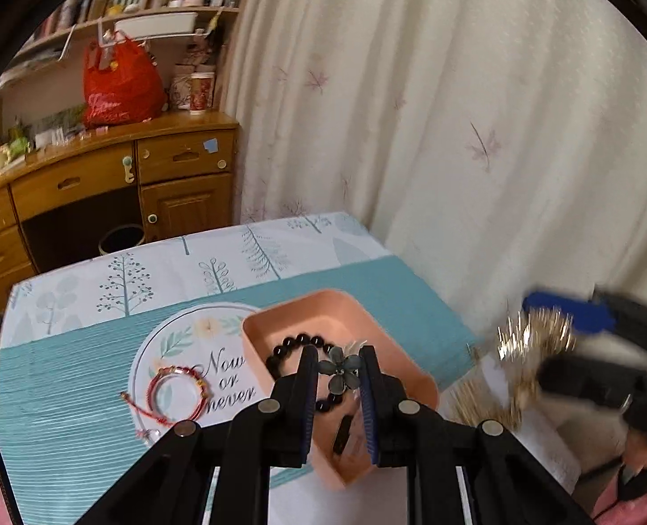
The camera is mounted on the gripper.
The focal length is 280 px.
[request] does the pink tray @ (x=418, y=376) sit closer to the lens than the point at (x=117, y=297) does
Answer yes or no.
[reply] yes
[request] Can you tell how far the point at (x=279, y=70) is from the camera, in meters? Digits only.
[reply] 0.585
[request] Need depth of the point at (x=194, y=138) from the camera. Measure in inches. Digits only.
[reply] 29.4
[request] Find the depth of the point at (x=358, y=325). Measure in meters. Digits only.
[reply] 0.301
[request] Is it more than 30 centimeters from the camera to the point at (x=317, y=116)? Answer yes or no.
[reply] yes
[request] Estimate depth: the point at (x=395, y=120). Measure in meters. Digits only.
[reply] 0.469
